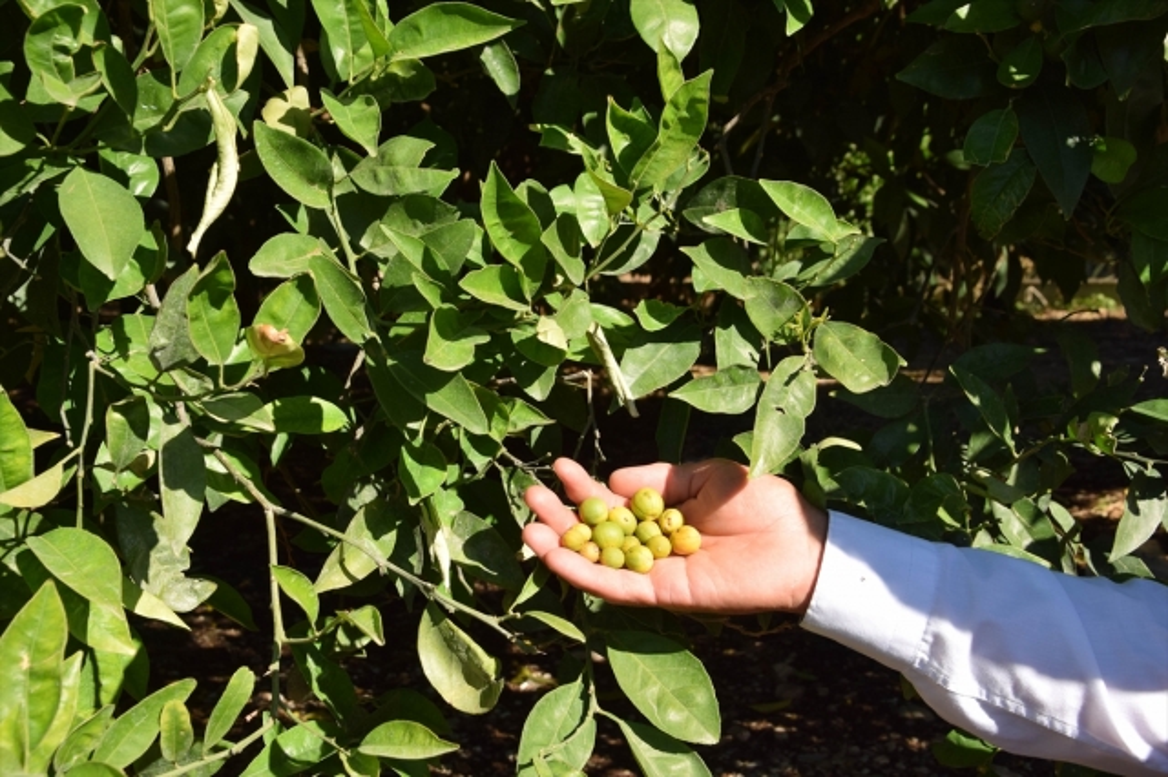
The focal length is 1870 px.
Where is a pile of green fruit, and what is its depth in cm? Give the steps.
Pixel: (630, 533)
Edge pixels: (564, 533), (699, 535)
Span in the image = sqrt((699 - 564)^2 + (535 - 533)^2) = 135 px
Real span ≈ 8.3 cm
Distance from the camera = focal length * real span / span in the image = 1870 * 8.3 / 135 = 115.0 cm
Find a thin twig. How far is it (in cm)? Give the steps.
Pixel: (356, 544)
Edge pixels: (196, 438), (513, 635)
Span in the image = sqrt((513 - 196)^2 + (635 - 438)^2) = 373 px
Real span ≈ 20.6 cm
Distance from the camera = focal length * real span / span in the image = 1870 * 20.6 / 373 = 103.3 cm
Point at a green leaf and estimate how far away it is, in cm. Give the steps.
Pixel: (181, 482)
Edge pixels: (176, 418), (181, 553)
Span in the image = sqrt((181 - 176)^2 + (553 - 418)^2) = 135 px
Real span ≈ 6.9 cm
Distance from the camera = focal length * real span / span in the image = 1870 * 6.9 / 135 = 95.6 cm
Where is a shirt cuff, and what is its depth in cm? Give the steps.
Pixel: (875, 590)
Edge pixels: (855, 518), (895, 668)
Span in the image = sqrt((895 - 855)^2 + (668 - 518)^2) = 155 px
Real span ≈ 9.0 cm
Distance from the camera = focal length * real span / span in the image = 1870 * 9.0 / 155 = 108.6 cm
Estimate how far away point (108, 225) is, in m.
0.937
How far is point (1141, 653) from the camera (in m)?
1.048
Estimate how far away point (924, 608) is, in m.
1.080
